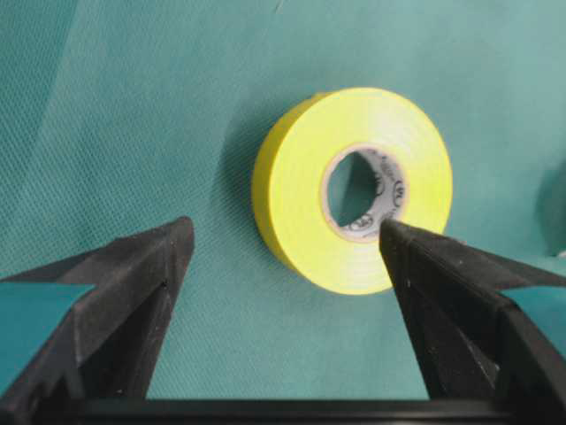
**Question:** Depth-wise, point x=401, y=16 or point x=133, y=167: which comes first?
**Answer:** Point x=133, y=167

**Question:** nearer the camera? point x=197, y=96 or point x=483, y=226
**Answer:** Point x=197, y=96

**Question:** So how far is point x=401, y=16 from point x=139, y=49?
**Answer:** Roughly 10.9 cm

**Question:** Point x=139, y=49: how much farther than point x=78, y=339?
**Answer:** Roughly 9.9 cm

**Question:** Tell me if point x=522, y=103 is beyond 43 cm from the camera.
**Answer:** No

